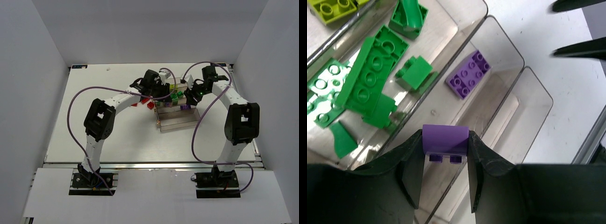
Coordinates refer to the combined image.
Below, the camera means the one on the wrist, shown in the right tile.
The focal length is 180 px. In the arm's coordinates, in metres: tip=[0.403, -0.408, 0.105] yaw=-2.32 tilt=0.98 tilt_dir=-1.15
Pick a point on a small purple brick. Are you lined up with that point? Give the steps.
Small purple brick: at (446, 136)
Spot straight below the gripper: (446, 134)
Error right in the picture ≈ -0.009 m
Error up in the picture ≈ 0.001 m
Picture right, in the arm's axes = (cos(yaw), sin(yaw)) = (cos(-2.32), sin(-2.32)) = (-0.681, -0.732)
Picture up, in the arm's axes = (-sin(yaw), cos(yaw)) = (0.732, -0.681)
Move = error right * picture right + error up * picture up = -0.009 * (-0.681, -0.732) + 0.001 * (0.732, -0.681) = (0.007, 0.006) m
Goal = tip + move = (0.403, -0.408) + (0.007, 0.006) = (0.410, -0.402) m
Length of the move = sqrt(0.007^2 + 0.006^2) = 0.009 m
Lined up (within 0.02 m)? 0.009 < 0.02, so yes
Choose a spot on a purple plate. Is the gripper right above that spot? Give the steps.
Purple plate: at (470, 75)
Spot straight below the gripper: (446, 134)
Error right in the picture ≈ 0.067 m
Error up in the picture ≈ 0.065 m
Picture right, in the arm's axes = (cos(yaw), sin(yaw)) = (cos(-2.32), sin(-2.32)) = (-0.681, -0.732)
Picture up, in the arm's axes = (-sin(yaw), cos(yaw)) = (0.732, -0.681)
Move = error right * picture right + error up * picture up = 0.067 * (-0.681, -0.732) + 0.065 * (0.732, -0.681) = (0.002, -0.093) m
Goal = tip + move = (0.403, -0.408) + (0.002, -0.093) = (0.405, -0.501) m
Length of the move = sqrt(0.002^2 + (-0.093)^2) = 0.093 m
Lined up (within 0.02 m)? 0.093 >= 0.02, so no
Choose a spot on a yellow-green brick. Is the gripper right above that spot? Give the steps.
Yellow-green brick: at (330, 9)
Spot straight below the gripper: (446, 134)
Error right in the picture ≈ -0.084 m
Error up in the picture ≈ 0.109 m
Picture right, in the arm's axes = (cos(yaw), sin(yaw)) = (cos(-2.32), sin(-2.32)) = (-0.681, -0.732)
Picture up, in the arm's axes = (-sin(yaw), cos(yaw)) = (0.732, -0.681)
Move = error right * picture right + error up * picture up = -0.084 * (-0.681, -0.732) + 0.109 * (0.732, -0.681) = (0.137, -0.013) m
Goal = tip + move = (0.403, -0.408) + (0.137, -0.013) = (0.540, -0.421) m
Length of the move = sqrt(0.137^2 + (-0.013)^2) = 0.138 m
Lined up (within 0.02 m)? 0.138 >= 0.02, so no
